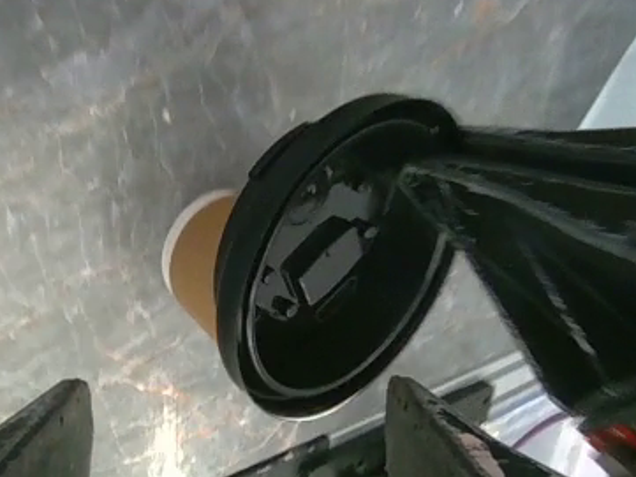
(1) What is the distance between the camera and the spot at 594,270?
Solution: 6.9 inches.
(2) Tell me: the spot at 67,6 or the spot at 191,287, which is nearer the camera?
Solution: The nearer one is the spot at 67,6.
(3) At what distance from the camera does the spot at 270,426 appear?
Solution: I'd say 18.1 inches.
(4) So how far away from us is the spot at 11,187 in this picture?
Solution: I'd say 11.6 inches.
(5) How far away does the spot at 185,374 sit from the point where this was shot?
Solution: The depth is 15.6 inches.
